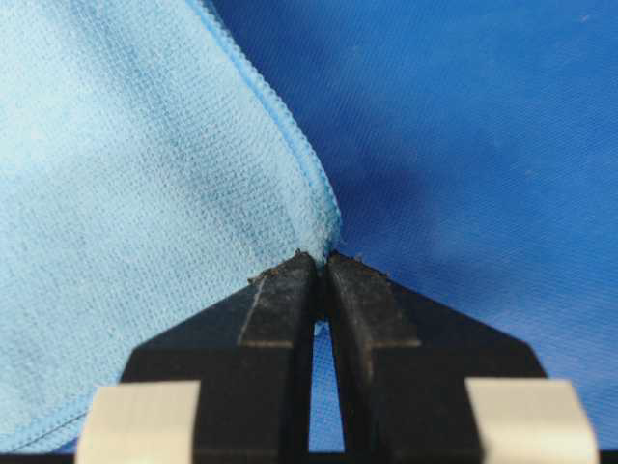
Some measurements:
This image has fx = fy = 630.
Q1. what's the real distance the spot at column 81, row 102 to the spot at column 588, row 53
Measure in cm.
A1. Somewhere around 15.5 centimetres.

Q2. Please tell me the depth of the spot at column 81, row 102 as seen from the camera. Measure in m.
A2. Approximately 0.181 metres.

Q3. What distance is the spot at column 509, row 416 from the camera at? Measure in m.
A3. I'd estimate 0.076 metres.

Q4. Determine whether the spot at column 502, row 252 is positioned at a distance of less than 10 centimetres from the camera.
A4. No

